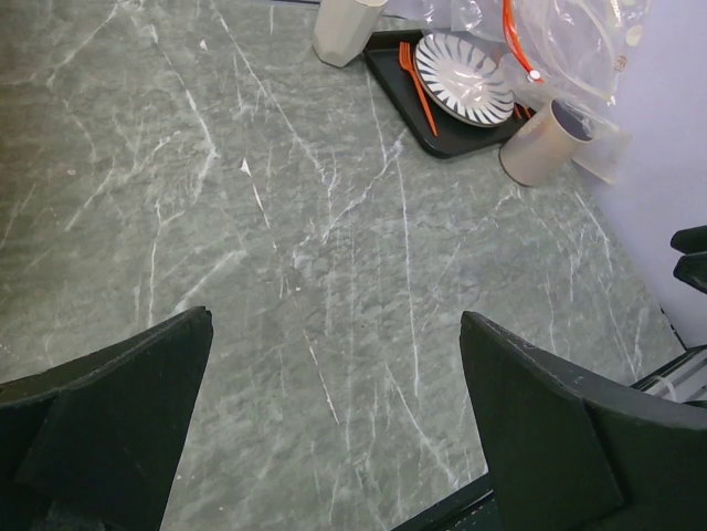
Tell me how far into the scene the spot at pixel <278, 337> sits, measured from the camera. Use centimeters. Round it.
Around 44 centimeters.
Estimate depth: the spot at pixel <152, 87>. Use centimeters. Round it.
Around 51 centimeters.
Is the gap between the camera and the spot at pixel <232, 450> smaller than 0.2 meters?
No.
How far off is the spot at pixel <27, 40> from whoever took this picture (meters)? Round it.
Around 0.47 meters.
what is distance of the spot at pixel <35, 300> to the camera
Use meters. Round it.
Around 0.37 meters.
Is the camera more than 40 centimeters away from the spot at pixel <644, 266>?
Yes.
